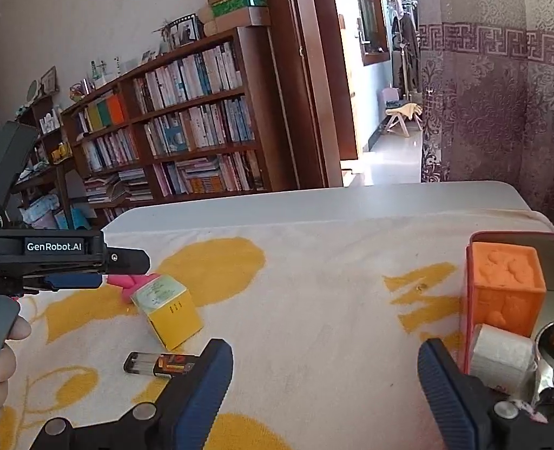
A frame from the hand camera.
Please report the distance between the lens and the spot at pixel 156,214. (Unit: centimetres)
63.9

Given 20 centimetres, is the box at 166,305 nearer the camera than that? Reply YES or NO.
NO

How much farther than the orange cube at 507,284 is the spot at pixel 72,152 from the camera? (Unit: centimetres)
187.7

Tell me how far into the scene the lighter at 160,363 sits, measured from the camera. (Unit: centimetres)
24.9

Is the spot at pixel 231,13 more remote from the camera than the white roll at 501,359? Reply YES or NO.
YES

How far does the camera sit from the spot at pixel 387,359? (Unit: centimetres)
21.1

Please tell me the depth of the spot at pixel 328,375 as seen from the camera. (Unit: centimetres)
21.4

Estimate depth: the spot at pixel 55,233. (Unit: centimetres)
16.1

